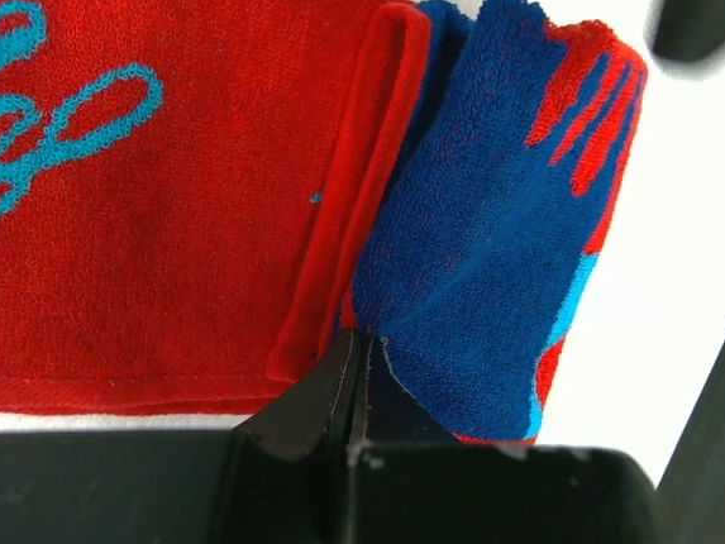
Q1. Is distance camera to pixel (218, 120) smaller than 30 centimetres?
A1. Yes.

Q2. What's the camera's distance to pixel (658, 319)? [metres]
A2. About 0.229 metres from the camera.

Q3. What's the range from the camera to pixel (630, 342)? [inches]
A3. Pixel (630, 342) sits about 8.9 inches away.

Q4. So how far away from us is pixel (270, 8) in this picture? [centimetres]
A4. Roughly 12.7 centimetres.

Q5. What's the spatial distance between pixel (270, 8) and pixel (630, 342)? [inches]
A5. I get 8.0 inches.

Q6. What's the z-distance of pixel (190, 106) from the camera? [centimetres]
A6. It's 12.7 centimetres away.

